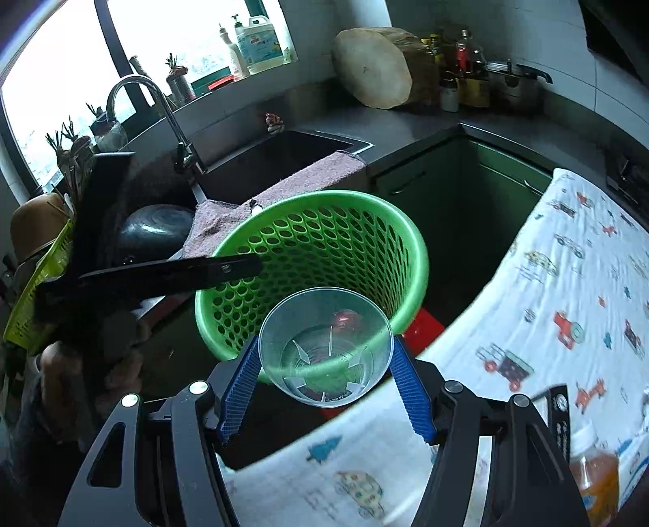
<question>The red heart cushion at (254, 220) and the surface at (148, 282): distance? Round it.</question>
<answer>No red heart cushion in view</answer>
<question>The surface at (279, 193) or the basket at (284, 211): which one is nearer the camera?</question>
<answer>The basket at (284, 211)</answer>
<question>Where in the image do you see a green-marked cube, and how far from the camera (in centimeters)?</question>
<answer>Not in this picture</answer>
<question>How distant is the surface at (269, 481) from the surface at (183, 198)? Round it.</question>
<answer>About 77 centimeters</answer>
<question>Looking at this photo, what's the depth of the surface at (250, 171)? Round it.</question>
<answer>About 71 centimeters</answer>
